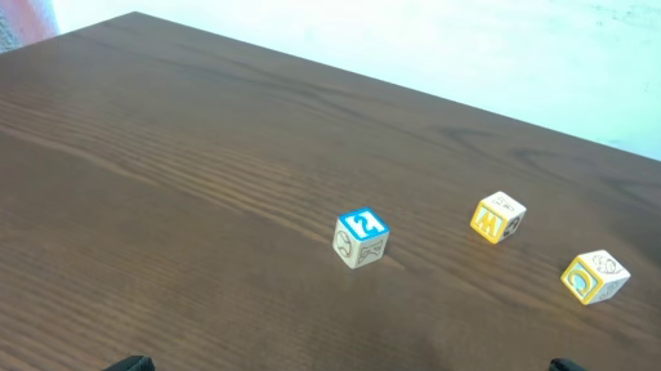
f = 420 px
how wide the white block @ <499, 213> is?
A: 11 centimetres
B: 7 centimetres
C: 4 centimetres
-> C: 4 centimetres
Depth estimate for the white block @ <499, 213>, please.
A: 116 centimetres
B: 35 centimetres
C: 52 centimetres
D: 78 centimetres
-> B: 35 centimetres
